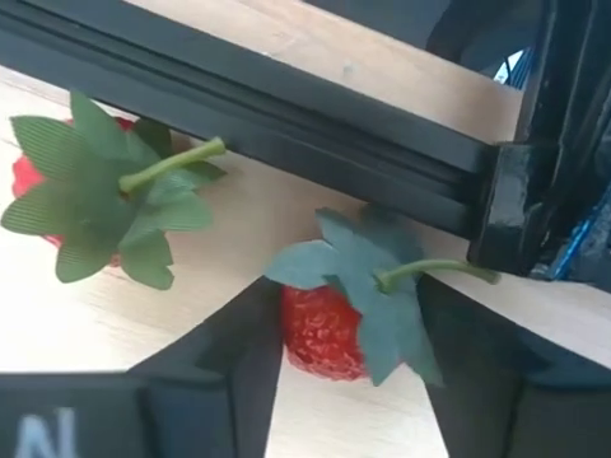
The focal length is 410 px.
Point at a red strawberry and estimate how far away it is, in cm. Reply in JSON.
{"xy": [318, 333], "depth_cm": 8.9}
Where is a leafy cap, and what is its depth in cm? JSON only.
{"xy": [415, 344], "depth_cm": 8.9}
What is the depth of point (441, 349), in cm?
8.6
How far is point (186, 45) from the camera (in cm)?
7.7
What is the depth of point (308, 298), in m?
0.090
